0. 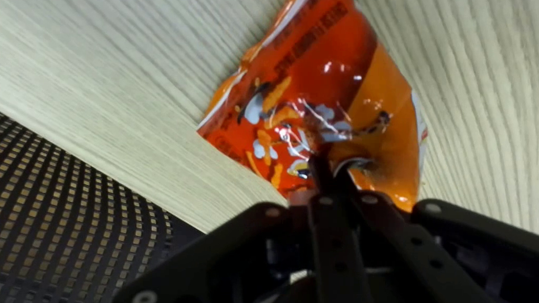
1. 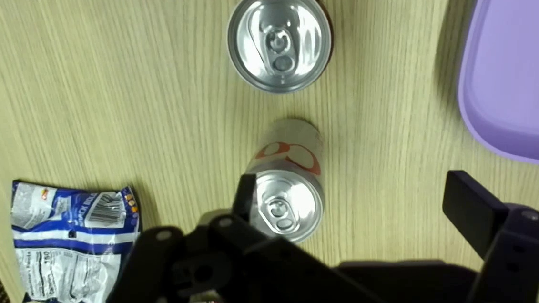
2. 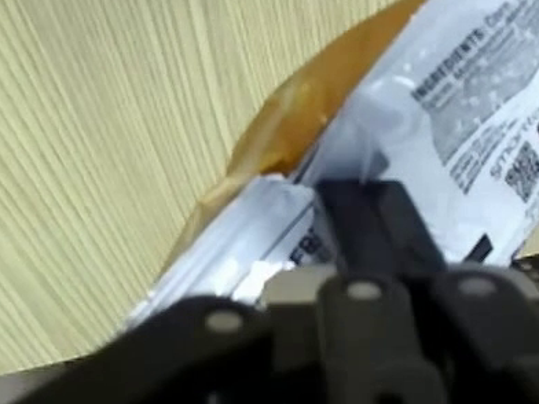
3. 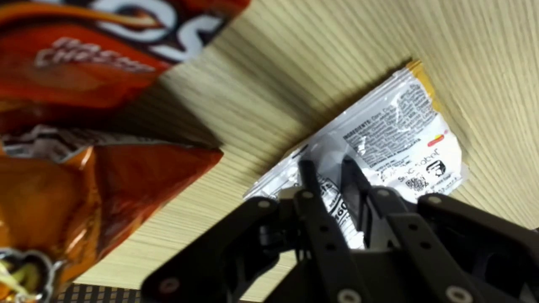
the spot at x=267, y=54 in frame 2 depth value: 42 cm.
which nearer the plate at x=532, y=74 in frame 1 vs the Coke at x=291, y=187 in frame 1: The Coke.
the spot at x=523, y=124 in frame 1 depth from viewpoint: 27 cm.
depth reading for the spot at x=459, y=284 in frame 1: 8 cm.
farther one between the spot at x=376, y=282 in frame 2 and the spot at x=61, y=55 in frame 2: The spot at x=61, y=55 in frame 2.
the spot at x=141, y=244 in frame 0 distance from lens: 50 cm.
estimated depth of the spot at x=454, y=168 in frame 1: 30 cm.
